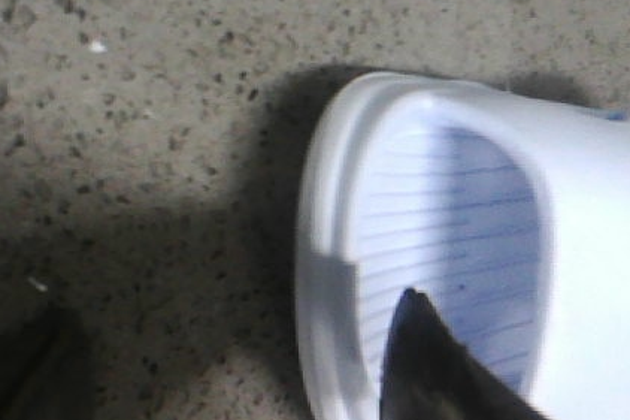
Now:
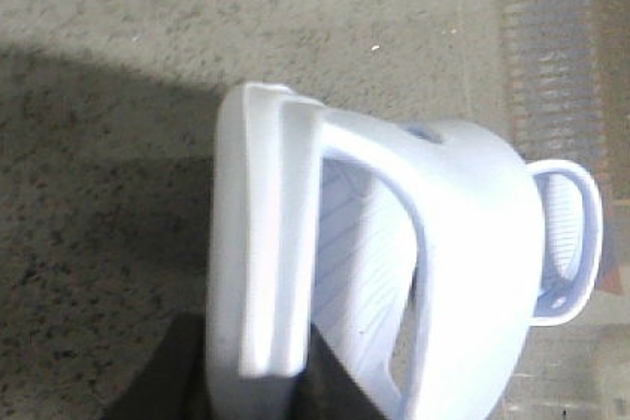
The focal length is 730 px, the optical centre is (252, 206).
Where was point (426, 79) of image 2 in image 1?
out of view
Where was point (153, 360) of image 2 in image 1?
on the gripper
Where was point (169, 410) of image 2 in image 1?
on the gripper
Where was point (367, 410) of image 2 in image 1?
on the gripper
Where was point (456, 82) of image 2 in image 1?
out of view
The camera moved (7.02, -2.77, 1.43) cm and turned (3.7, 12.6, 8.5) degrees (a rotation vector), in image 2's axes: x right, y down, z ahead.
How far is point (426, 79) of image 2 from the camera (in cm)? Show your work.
In image 1: out of view, so can't triangulate
Depth by eye ~ 40.2 cm
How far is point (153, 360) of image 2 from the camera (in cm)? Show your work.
In image 1: it moves with the camera, so can't triangulate
Depth by eye ~ 10.2 cm
